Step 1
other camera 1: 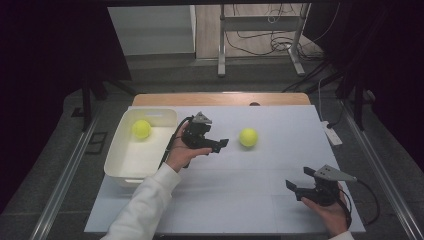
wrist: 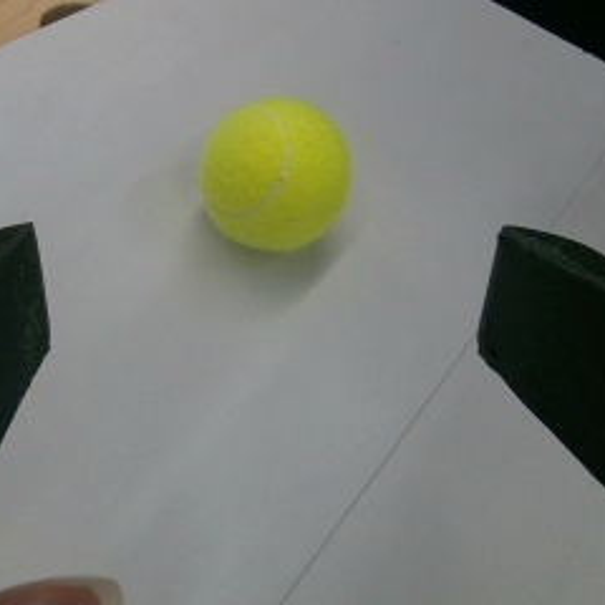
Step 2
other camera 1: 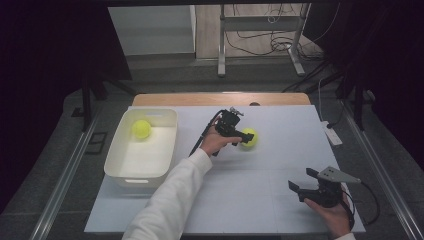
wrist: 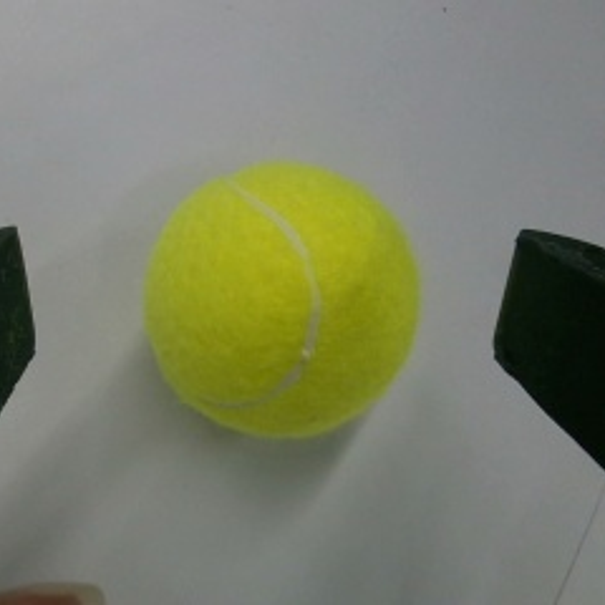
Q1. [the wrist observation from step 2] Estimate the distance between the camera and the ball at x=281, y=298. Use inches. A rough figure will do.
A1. 4

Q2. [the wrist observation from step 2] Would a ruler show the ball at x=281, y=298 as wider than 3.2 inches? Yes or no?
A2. No.

